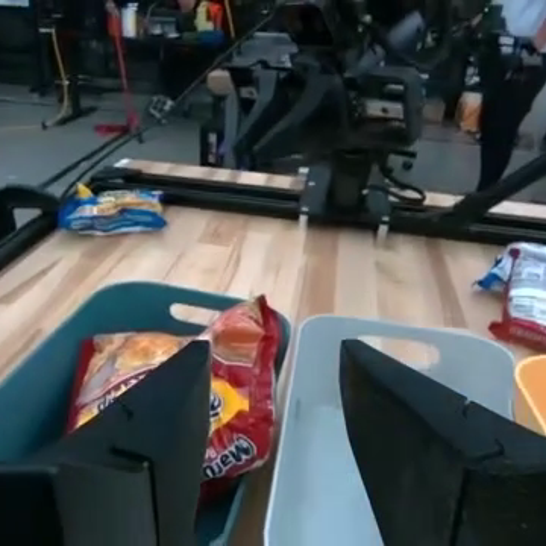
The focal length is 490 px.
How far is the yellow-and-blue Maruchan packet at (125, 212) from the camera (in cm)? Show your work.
Physical size ≈ 12.8 cm
Edges: (63, 208), (163, 215)
Apparent size = √((163 - 63)² + (215 - 208)²) = 100 px
Distance = focal length · physical size / apparent size = 490 · 12.8 / 100 = 62.7 cm
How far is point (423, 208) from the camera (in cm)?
68.0
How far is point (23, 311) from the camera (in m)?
0.475
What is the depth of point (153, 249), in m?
0.596
